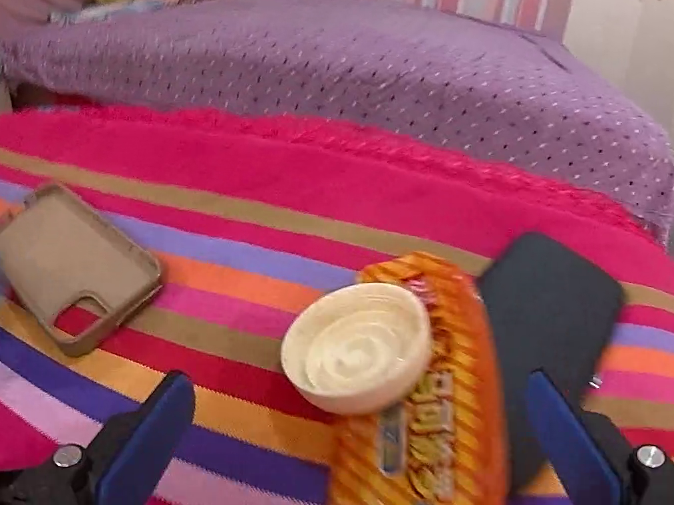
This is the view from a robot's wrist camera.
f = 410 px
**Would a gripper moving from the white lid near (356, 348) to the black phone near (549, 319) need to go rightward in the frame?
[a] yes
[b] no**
a

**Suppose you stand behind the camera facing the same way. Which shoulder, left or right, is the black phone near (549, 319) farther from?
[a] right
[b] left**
b

